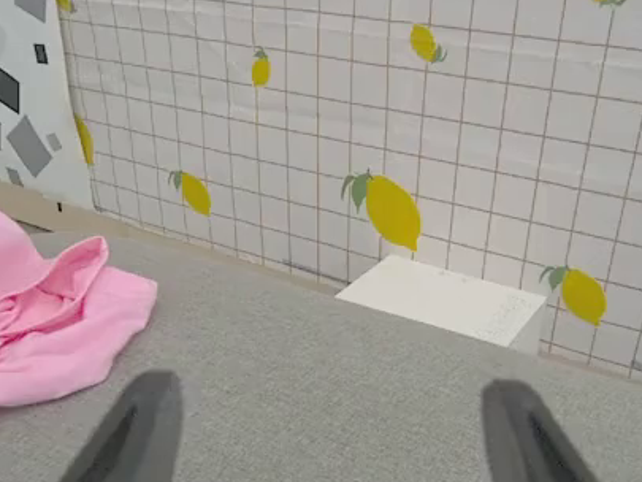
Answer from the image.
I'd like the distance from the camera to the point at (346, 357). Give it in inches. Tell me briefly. The distance from the camera to the point at (346, 357) is 16.8 inches.
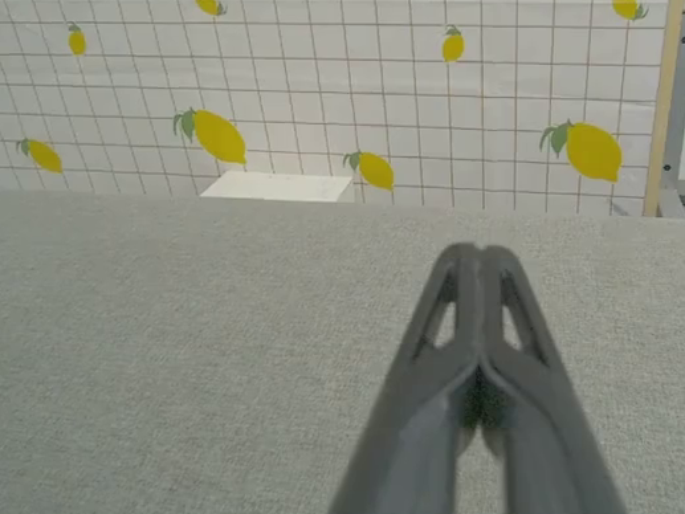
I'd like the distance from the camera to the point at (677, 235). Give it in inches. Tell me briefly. The distance from the camera to the point at (677, 235) is 16.0 inches.
